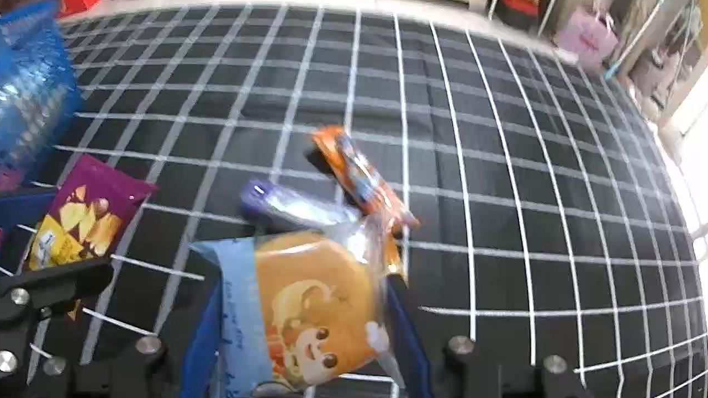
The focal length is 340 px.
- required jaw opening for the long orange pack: 2.5 centimetres.
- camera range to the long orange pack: 23.4 centimetres.
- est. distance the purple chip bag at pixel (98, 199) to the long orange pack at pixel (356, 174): 16.5 centimetres.
